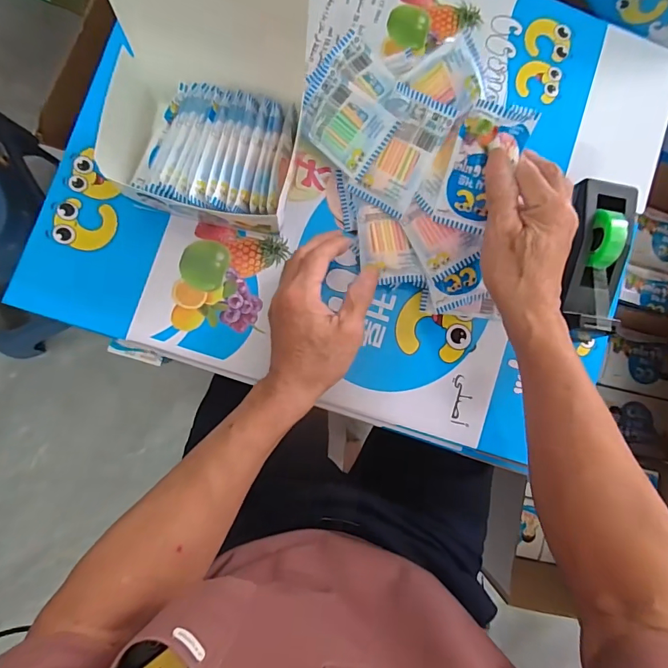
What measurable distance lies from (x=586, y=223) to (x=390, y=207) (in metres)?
0.186

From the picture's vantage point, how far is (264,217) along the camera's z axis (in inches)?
14.99

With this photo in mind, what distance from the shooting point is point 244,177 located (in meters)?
0.384

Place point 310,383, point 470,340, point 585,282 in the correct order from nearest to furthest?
1. point 310,383
2. point 585,282
3. point 470,340

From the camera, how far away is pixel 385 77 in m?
0.413

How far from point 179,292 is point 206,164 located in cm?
12.3

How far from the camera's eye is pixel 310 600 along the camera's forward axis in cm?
30.3

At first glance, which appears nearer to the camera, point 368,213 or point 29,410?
point 368,213

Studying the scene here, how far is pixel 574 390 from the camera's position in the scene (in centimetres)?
31.4

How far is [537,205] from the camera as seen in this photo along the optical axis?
1.065 ft

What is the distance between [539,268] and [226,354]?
29.1cm

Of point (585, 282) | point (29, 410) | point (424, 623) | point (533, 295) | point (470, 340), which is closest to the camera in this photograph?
point (424, 623)

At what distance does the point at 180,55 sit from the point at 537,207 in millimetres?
310

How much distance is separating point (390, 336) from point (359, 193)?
146 millimetres

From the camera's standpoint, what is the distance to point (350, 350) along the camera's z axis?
0.365 meters

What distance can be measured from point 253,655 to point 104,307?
1.075 ft

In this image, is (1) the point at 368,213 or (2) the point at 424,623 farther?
(1) the point at 368,213

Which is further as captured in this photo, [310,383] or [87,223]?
[87,223]

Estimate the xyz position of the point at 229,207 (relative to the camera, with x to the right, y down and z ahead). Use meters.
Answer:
(-0.088, -0.108, 0.383)

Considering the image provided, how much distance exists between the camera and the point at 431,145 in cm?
39.3

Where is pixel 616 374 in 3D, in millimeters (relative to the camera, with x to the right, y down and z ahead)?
(475, 68, 703)

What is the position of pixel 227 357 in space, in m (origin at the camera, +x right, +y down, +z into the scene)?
(-0.102, 0.023, 0.433)

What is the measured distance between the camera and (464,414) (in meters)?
0.449
